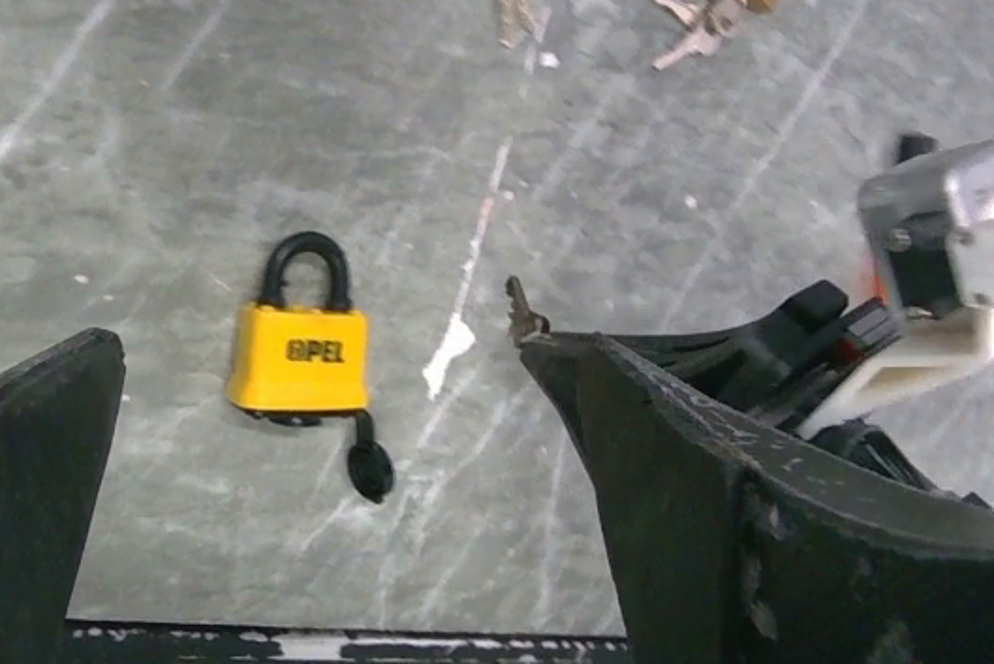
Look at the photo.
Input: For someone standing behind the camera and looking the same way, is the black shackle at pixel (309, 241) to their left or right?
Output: Left.
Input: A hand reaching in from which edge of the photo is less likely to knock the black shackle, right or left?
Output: Right.
